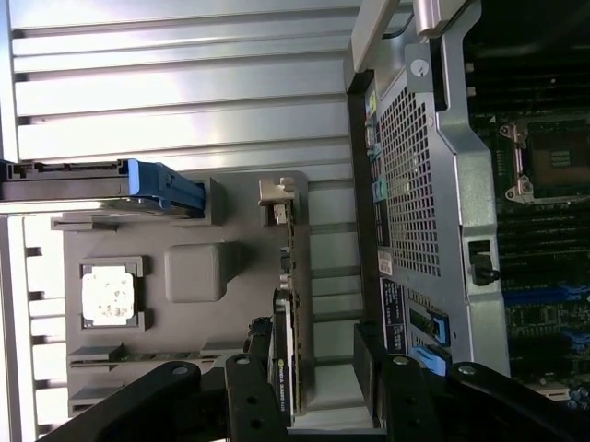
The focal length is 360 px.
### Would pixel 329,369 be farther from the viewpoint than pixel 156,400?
yes

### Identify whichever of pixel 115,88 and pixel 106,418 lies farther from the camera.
pixel 115,88

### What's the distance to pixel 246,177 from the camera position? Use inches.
12.8

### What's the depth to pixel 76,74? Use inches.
13.0

